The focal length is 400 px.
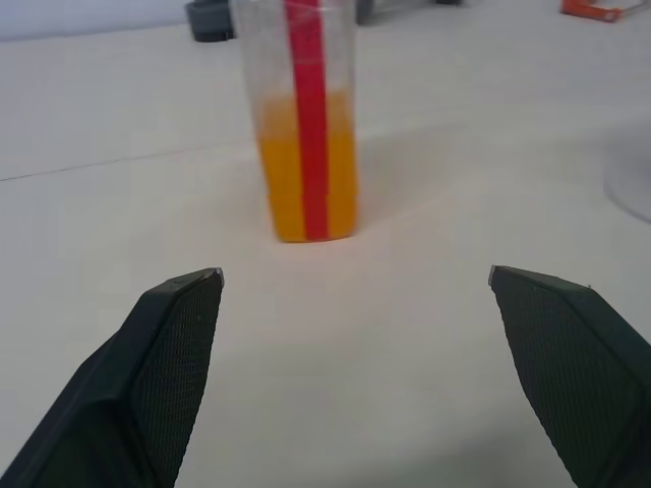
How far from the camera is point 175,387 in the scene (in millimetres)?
70

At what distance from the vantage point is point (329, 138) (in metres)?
0.176

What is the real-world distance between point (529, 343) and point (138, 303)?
0.079 meters

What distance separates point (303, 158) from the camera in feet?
0.586

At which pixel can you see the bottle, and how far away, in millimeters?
(305, 122), 170 millimeters

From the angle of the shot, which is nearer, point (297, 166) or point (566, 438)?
point (566, 438)

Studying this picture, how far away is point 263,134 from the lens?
177mm

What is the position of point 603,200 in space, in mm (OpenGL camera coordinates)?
(148, 25, -212)

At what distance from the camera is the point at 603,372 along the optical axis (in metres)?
0.063

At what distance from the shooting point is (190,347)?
78 mm

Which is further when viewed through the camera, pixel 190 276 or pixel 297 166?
pixel 297 166

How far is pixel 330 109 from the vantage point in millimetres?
168

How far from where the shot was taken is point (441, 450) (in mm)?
114

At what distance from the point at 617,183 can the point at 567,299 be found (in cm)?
19.3

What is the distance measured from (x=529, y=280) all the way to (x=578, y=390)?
0.085 feet

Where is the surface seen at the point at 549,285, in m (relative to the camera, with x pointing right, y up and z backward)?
(0.046, -0.008, -0.081)

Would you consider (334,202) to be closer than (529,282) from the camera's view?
No
